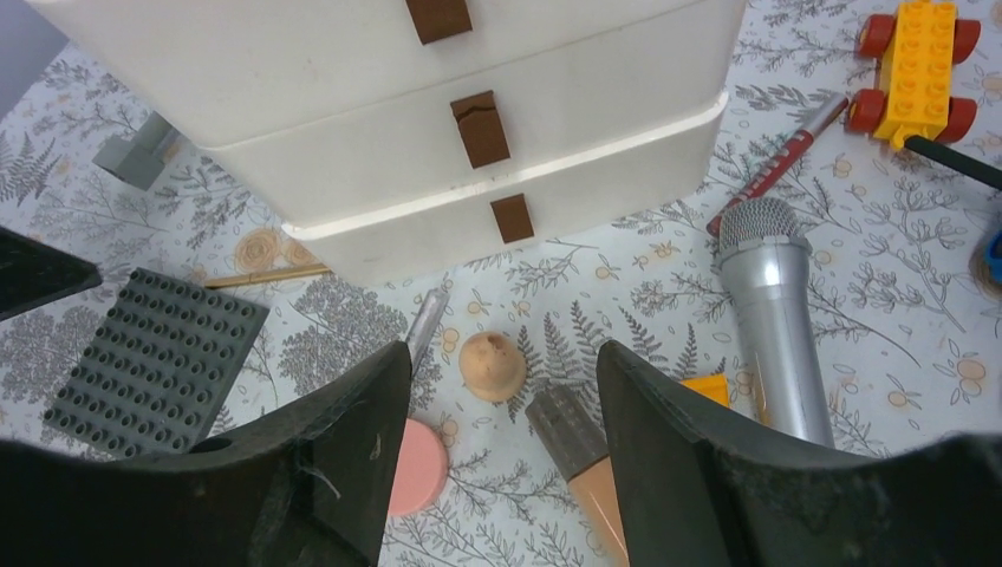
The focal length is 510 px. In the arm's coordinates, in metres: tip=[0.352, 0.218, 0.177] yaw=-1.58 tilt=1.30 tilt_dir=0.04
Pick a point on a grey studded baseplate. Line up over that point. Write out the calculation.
Grey studded baseplate: at (137, 404)
Going straight down, the gripper lands at: (557, 427)
Error right in the image ~ -0.294 m
Error up in the image ~ 0.027 m
Image right, in the arm's axes = (cos(yaw), sin(yaw)) = (cos(-1.58), sin(-1.58)) = (-0.009, -1.000)
Image up, in the arm's axes = (-sin(yaw), cos(yaw)) = (1.000, -0.009)
Move = error right * image right + error up * image up = -0.294 * (-0.009, -1.000) + 0.027 * (1.000, -0.009) = (0.030, 0.294) m
Goal = tip + move = (0.352, 0.218) + (0.030, 0.294) = (0.382, 0.512) m
Length of the move = sqrt(0.030**2 + 0.294**2) = 0.296 m
Lined up already (within 0.02 m)? 0.296 >= 0.02, so no
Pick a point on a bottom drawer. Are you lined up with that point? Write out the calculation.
Bottom drawer: at (433, 233)
Going straight down, the gripper lands at: (557, 427)
Error right in the image ~ -0.069 m
Error up in the image ~ 0.115 m
Image right, in the arm's axes = (cos(yaw), sin(yaw)) = (cos(-1.58), sin(-1.58)) = (-0.009, -1.000)
Image up, in the arm's axes = (-sin(yaw), cos(yaw)) = (1.000, -0.009)
Move = error right * image right + error up * image up = -0.069 * (-0.009, -1.000) + 0.115 * (1.000, -0.009) = (0.116, 0.068) m
Goal = tip + move = (0.352, 0.218) + (0.116, 0.068) = (0.468, 0.286) m
Length of the move = sqrt(0.116**2 + 0.068**2) = 0.134 m
Lined up (within 0.02 m)? 0.134 >= 0.02, so no
